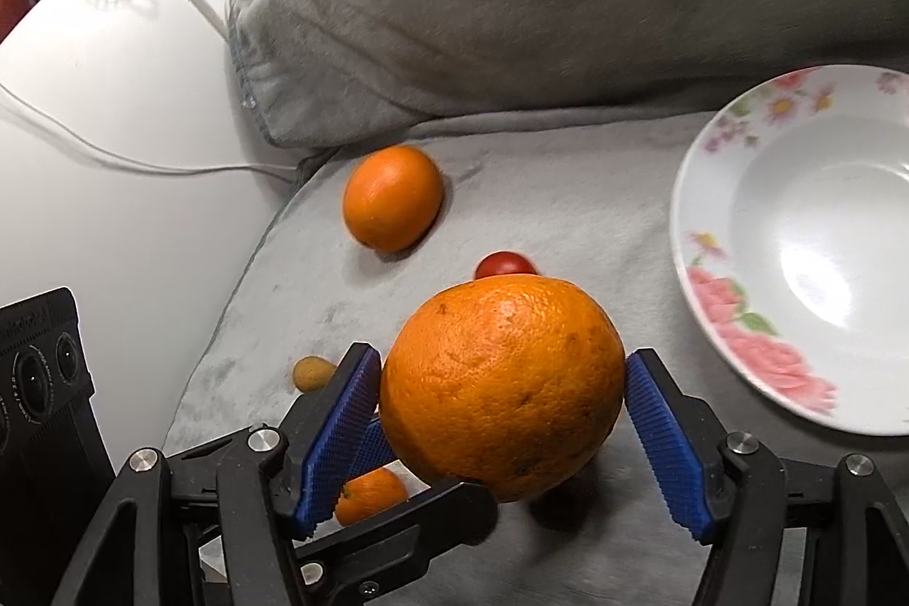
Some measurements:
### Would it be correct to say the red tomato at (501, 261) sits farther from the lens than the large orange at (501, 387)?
yes

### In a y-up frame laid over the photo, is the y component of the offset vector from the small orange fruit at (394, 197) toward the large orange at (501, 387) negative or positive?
negative

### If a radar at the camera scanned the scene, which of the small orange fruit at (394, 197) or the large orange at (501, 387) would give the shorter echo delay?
the large orange

